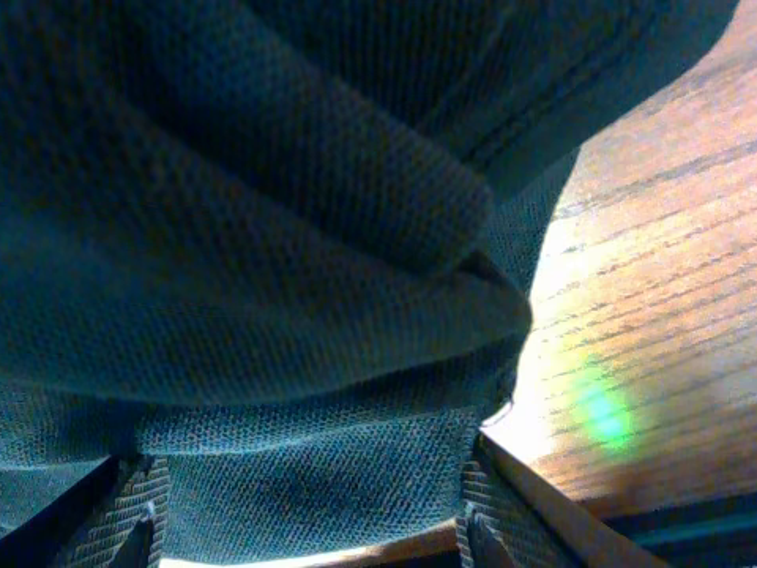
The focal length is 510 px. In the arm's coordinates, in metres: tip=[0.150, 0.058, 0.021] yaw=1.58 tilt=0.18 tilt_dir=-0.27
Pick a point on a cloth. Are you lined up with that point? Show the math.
Cloth: pixel (178, 210)
Where the gripper would land: (305, 468)
Gap right in the picture ~ -0.017 m
Gap up in the picture ~ 0.052 m
Picture right, in the arm's axes = (cos(yaw), sin(yaw)) = (cos(1.58), sin(1.58)) = (-0.009, 1.000)
Picture up, in the arm's axes = (-sin(yaw), cos(yaw)) = (-1.000, -0.009)
Move = gap right * picture right + gap up * picture up = -0.017 * (-0.009, 1.000) + 0.052 * (-1.000, -0.009) = (-0.052, -0.017) m
Goal = tip + move = (0.150, 0.058) + (-0.052, -0.017) = (0.098, 0.041) m
Length of the move = sqrt((-0.052)**2 + (-0.017)**2) = 0.055 m
Lined up (within 0.02 m)? 0.055 >= 0.02, so no
